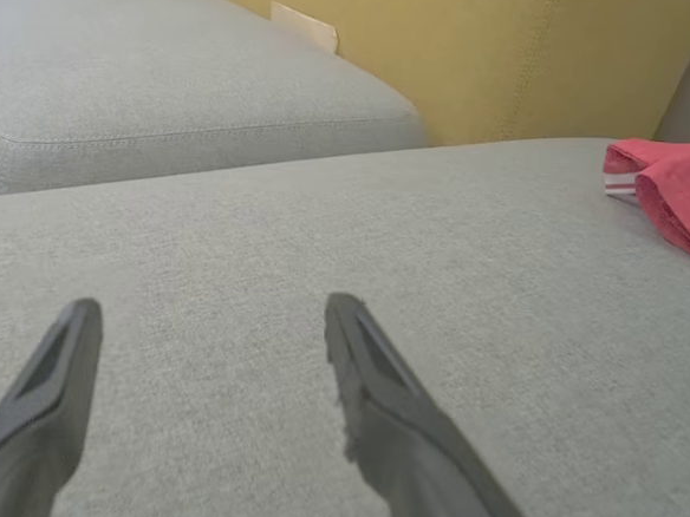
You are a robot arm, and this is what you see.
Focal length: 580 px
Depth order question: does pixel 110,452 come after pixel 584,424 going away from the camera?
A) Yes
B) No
B
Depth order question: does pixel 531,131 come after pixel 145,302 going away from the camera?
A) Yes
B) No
A
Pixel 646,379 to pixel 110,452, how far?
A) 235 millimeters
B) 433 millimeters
A
